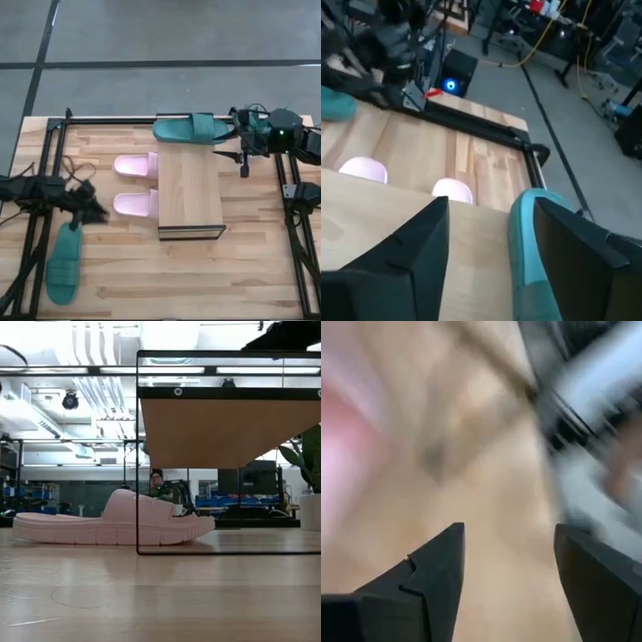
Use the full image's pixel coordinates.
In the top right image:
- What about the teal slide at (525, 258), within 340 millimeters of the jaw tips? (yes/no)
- yes
